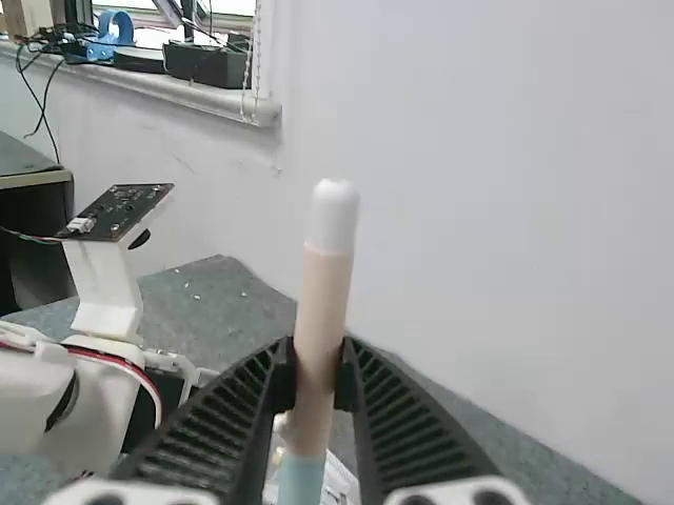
I want to know how far the pen located at <324, 285> is from the camera. Reply in plain English. It's roughly 4.5 in from the lens.
Depth of the pale wall located at <506, 158> from the viewer? Reply in plain English. Its depth is about 17.6 in.
I wonder if the point at <39, 465> is further away from the camera than the point at <75, 49>. No
